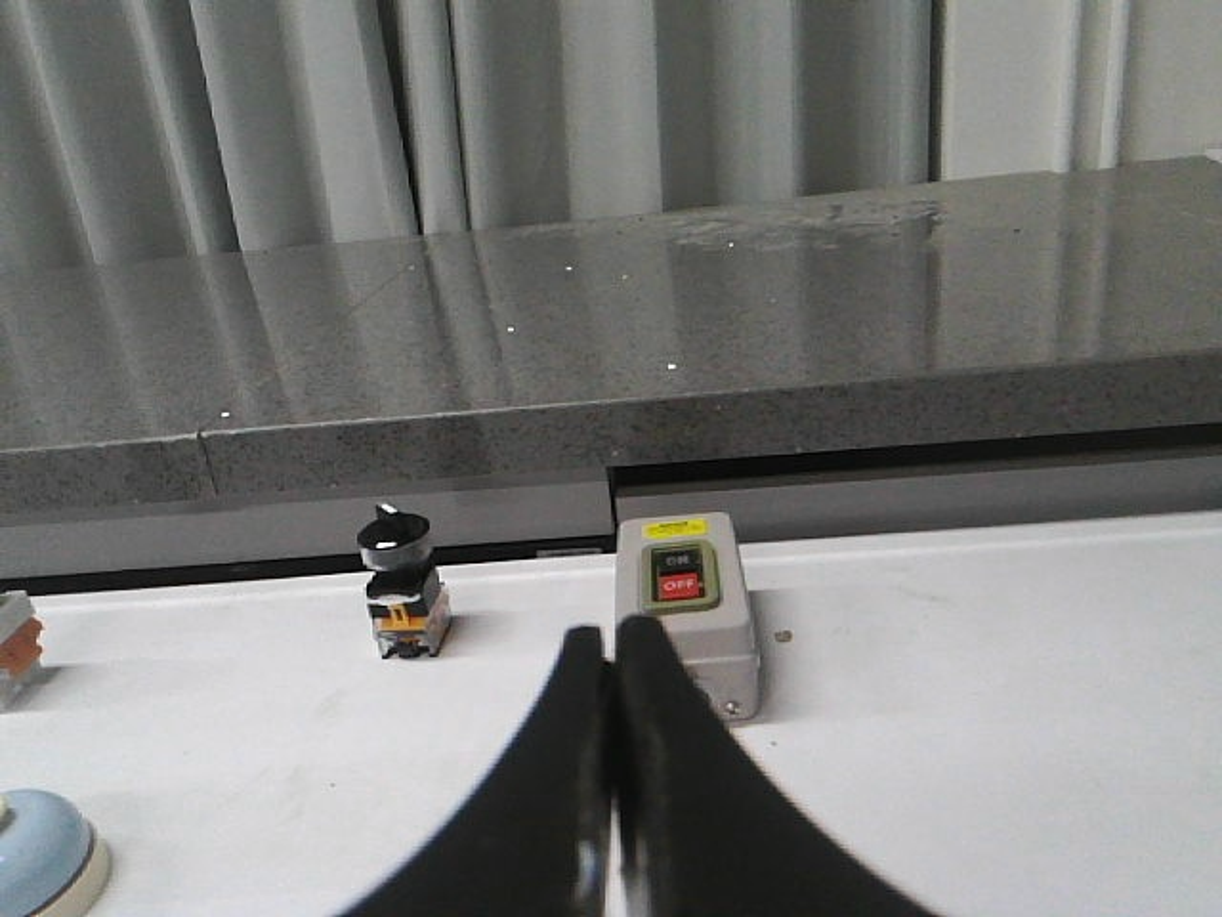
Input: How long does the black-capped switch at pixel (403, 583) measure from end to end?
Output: 7.4 cm
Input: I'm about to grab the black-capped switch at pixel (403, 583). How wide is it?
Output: 3.3 cm
